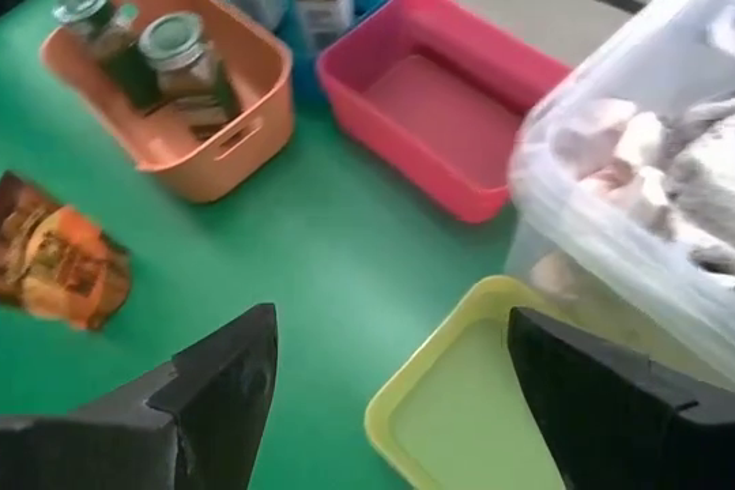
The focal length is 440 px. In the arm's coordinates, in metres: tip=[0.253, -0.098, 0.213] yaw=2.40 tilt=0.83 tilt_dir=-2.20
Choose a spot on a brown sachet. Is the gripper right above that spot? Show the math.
Brown sachet: pixel (42, 264)
Spot straight below the gripper: (409, 418)
Offset right in the image ≈ -0.235 m
Offset up in the image ≈ 0.088 m
Image right, in the arm's axes = (cos(yaw), sin(yaw)) = (cos(2.40), sin(2.40)) = (-0.737, 0.675)
Image up, in the arm's axes = (-sin(yaw), cos(yaw)) = (-0.675, -0.737)
Move = offset right × image right + offset up × image up = -0.235 × (-0.737, 0.675) + 0.088 × (-0.675, -0.737) = (0.114, -0.223) m
Target = tip + move = (0.253, -0.098) + (0.114, -0.223) = (0.367, -0.321) m
Distance to move = √(0.114² + (-0.223)²) = 0.250 m
Lined up (within 0.02 m)? 0.250 ≥ 0.02, so no
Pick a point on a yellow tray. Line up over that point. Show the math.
Yellow tray: pixel (451, 426)
Spot straight below the gripper: (409, 418)
Offset right in the image ≈ 0.027 m
Offset up in the image ≈ -0.005 m
Image right, in the arm's axes = (cos(yaw), sin(yaw)) = (cos(2.40), sin(2.40)) = (-0.737, 0.675)
Image up, in the arm's axes = (-sin(yaw), cos(yaw)) = (-0.675, -0.737)
Move = offset right × image right + offset up × image up = 0.027 × (-0.737, 0.675) + (-0.005) × (-0.675, -0.737) = (-0.017, 0.022) m
Target = tip + move = (0.253, -0.098) + (-0.017, 0.022) = (0.236, -0.076) m
Distance to move = √((-0.017)² + 0.022²) = 0.028 m
Lined up before the move (within 0.02 m)? 0.028 ≥ 0.02, so no
